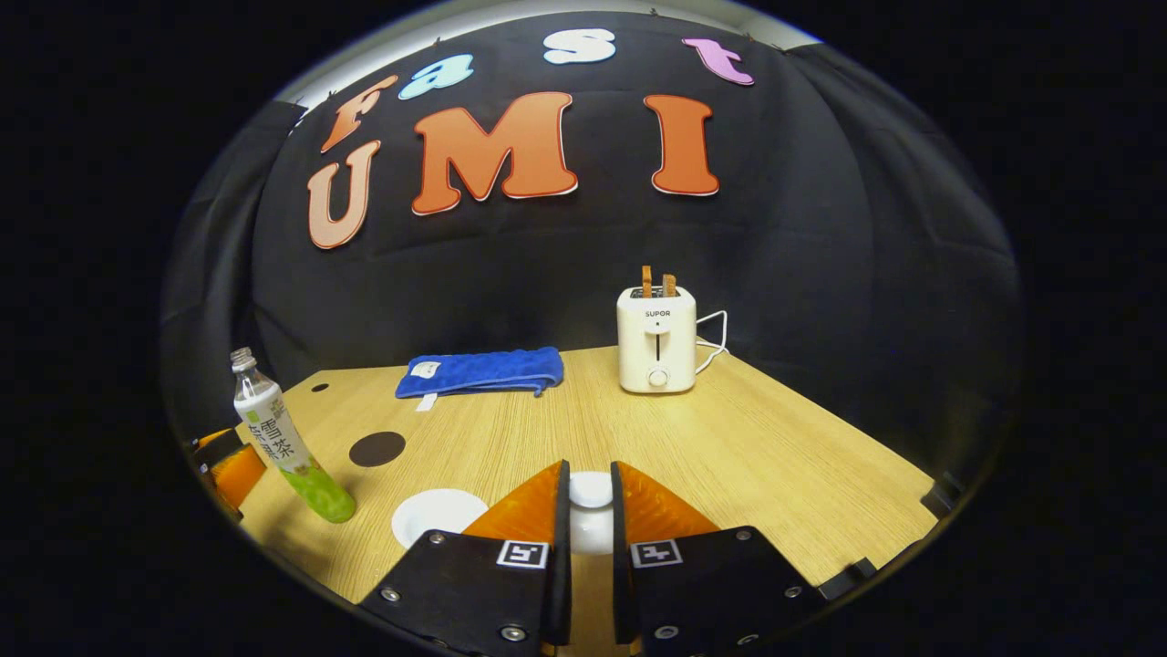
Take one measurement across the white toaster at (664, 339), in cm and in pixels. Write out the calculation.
Actual size ≈ 12.0 cm
Edges: (618, 339), (696, 339)
Apparent size = 696 - 618 = 78 px
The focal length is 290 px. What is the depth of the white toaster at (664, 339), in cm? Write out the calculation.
Distance from the camera = focal length · actual size / apparent size = 290 · 12.0 / 78 = 44.6 cm
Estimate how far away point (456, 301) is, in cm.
62.3
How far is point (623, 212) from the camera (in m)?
0.584
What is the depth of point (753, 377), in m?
0.452
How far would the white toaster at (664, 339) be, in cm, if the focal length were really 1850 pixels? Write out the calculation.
Distance from the camera = focal length · actual size / apparent size = 1850 · 12.0 / 78 = 284.6 cm
